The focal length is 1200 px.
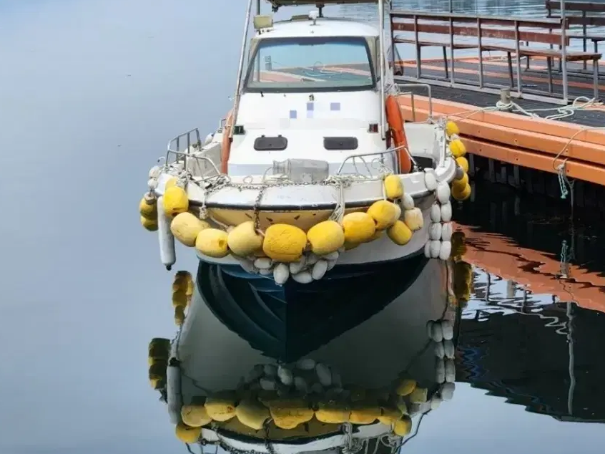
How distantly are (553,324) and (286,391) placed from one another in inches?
102

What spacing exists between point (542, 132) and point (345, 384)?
542 cm

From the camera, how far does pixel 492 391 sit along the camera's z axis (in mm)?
8972

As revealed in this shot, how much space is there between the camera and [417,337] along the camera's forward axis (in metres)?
10.2

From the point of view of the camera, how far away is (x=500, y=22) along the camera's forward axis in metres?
16.3

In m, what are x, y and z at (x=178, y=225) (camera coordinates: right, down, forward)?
(-1.03, -0.01, 9.88)

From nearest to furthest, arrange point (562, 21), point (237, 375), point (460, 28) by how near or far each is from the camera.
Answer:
point (237, 375) < point (562, 21) < point (460, 28)

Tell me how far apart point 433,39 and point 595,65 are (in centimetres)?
1996

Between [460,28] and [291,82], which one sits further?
[460,28]

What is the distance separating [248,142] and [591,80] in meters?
6.99

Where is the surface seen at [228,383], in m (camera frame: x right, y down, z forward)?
(-0.57, 1.21, 9.29)

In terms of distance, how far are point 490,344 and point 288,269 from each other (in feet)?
6.04

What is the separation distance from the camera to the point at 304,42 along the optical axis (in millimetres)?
11976

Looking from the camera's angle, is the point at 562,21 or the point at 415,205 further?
the point at 562,21

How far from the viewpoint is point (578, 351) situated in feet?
31.6

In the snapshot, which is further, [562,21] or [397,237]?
[562,21]

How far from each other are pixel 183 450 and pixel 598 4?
1166 centimetres

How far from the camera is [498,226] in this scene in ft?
45.6

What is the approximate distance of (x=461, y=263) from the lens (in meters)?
12.6

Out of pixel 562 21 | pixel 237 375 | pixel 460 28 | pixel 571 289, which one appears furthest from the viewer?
pixel 460 28

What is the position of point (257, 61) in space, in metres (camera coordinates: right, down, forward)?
(-0.45, -1.66, 11.93)

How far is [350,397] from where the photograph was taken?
8939 mm

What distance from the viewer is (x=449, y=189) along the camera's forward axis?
36.9 feet
